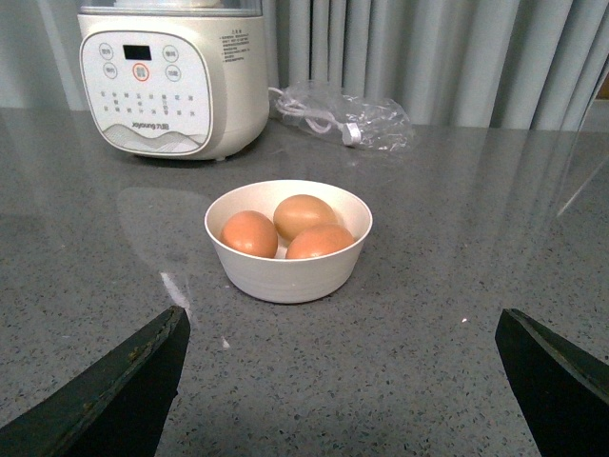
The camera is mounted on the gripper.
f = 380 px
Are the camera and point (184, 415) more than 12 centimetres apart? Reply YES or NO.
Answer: YES
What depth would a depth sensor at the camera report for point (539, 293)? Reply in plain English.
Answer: The camera is separated from point (539, 293) by 27.5 centimetres.
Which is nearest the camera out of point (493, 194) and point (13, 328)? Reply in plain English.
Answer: Checking point (493, 194) against point (13, 328), the one with less depth is point (13, 328).
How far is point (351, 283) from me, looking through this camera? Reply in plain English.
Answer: Measured from the camera, point (351, 283) is 28.1 centimetres away.
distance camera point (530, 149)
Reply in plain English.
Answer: From the lens, point (530, 149) is about 56.3 centimetres away.
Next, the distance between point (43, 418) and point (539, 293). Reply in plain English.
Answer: The distance separating point (43, 418) and point (539, 293) is roughly 30.2 centimetres.
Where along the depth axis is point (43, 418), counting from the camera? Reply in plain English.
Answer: The image puts point (43, 418) at a depth of 6.3 centimetres.
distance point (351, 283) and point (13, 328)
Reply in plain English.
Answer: As the crow flies, point (351, 283) to point (13, 328) is 22.4 centimetres.
